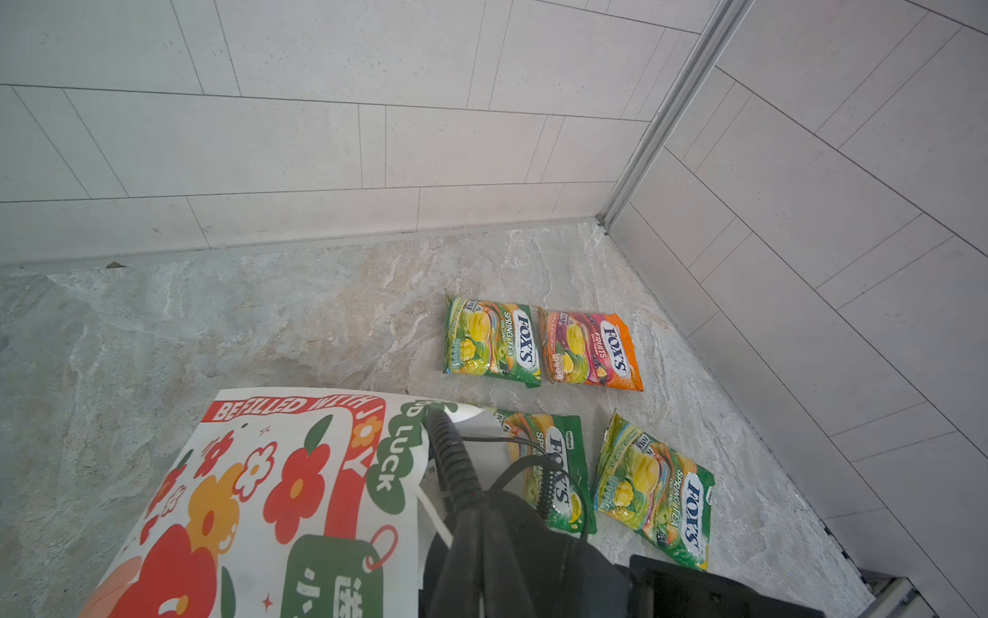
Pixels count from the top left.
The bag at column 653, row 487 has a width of 15.6 cm.
